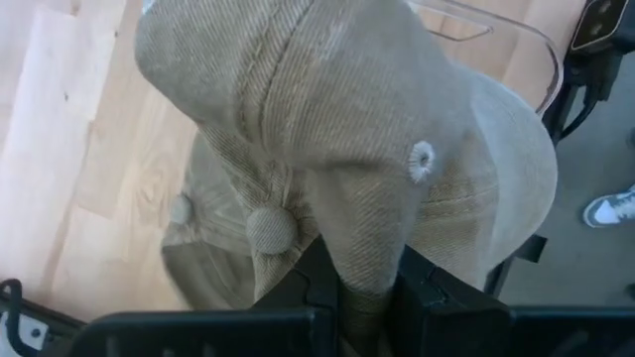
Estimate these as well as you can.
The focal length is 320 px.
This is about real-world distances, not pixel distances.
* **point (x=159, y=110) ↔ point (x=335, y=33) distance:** 317 millimetres
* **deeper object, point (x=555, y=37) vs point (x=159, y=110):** point (x=159, y=110)
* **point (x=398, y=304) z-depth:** 72 millimetres
